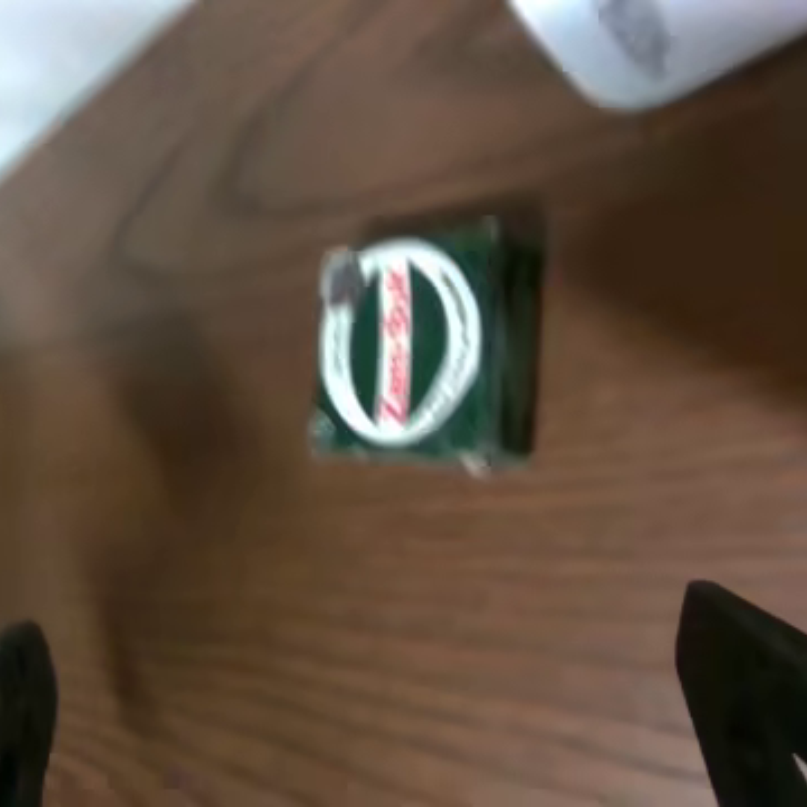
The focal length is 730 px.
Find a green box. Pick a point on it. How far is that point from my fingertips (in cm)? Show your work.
Where the fingertips would meet: pixel (339, 667), depth ~ 9.5 cm
Green box: pixel (429, 332), depth ~ 19.7 cm
Ahead = object depth - fingertip depth = 19.7 - 9.5 = 10.2 cm
Right of the fingertips ~ 2.4 cm
Down from the fingertips ~ -5.3 cm
Distance = sqrt(ahead**2 + right**2 + down**2) = sqrt(10.2**2 + 2.4**2 + (-5.3)**2) = 11.7 cm
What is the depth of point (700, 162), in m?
0.18
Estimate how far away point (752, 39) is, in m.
0.16
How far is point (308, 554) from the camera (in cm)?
25.3
